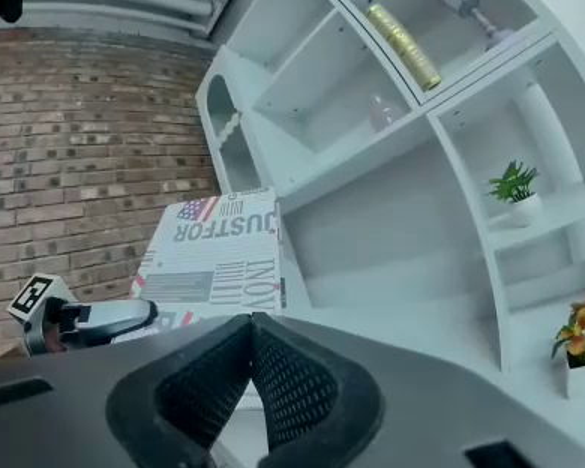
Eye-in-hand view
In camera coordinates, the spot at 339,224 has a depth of 34.6 in.
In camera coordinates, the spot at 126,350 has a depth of 2.6 in.
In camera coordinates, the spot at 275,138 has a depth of 27.0 in.
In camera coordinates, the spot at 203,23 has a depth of 37.4 in.
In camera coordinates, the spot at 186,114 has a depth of 37.2 in.
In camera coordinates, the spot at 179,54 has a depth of 39.2 in.
